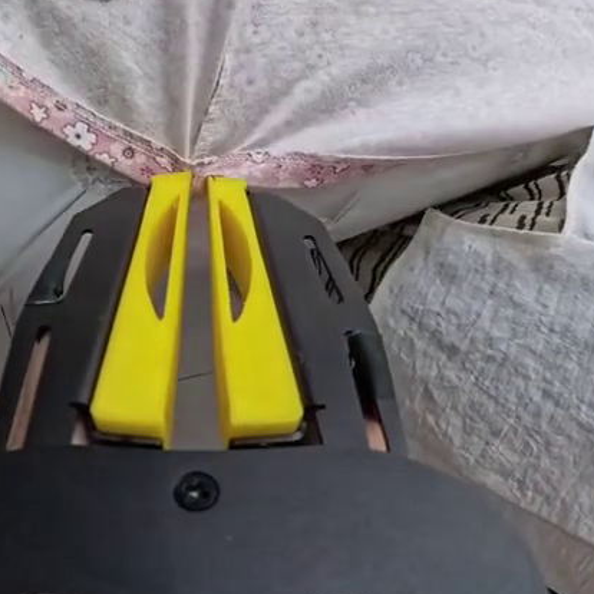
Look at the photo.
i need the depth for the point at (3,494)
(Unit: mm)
46 mm
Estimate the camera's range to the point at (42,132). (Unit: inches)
4.8 in
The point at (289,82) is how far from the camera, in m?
0.157 m
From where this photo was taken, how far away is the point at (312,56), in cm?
15.7 cm
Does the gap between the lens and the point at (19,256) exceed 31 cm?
no
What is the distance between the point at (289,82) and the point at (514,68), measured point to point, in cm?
17.0 cm
